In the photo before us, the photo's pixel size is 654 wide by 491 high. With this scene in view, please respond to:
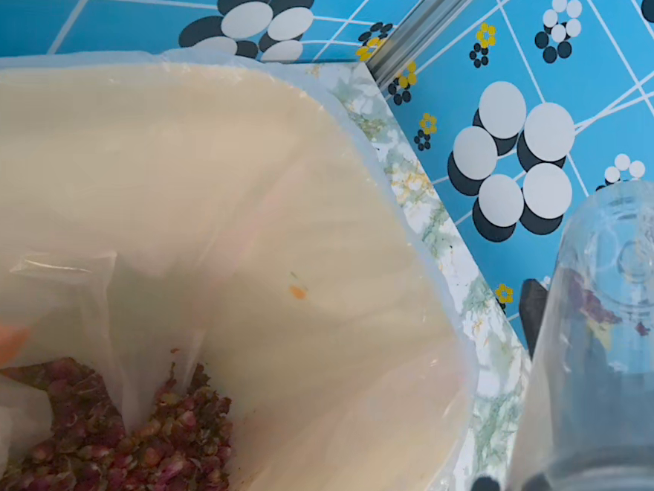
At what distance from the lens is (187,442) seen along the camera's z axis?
0.409 m

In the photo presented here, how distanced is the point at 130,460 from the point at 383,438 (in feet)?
0.618

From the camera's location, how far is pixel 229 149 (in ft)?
0.982

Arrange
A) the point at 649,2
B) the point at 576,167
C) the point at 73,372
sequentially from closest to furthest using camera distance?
the point at 73,372 → the point at 649,2 → the point at 576,167

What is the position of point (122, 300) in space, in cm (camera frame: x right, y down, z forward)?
(-11.6, 3.1, 37.2)

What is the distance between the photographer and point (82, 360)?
383 millimetres

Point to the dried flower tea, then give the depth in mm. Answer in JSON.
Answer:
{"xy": [73, 482], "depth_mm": 357}

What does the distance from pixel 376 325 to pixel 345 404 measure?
1.75 inches

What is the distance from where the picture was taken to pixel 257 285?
37.2 centimetres

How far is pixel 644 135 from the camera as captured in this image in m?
0.551

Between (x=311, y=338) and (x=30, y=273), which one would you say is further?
(x=311, y=338)

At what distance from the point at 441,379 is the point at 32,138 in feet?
0.645

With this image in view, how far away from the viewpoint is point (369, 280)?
305mm

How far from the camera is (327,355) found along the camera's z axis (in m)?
0.347

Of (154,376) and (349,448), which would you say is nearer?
(349,448)

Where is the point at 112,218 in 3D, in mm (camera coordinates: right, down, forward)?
(-99, -14, 302)

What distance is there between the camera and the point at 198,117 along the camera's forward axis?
0.892 ft

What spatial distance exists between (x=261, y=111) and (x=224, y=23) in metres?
0.351
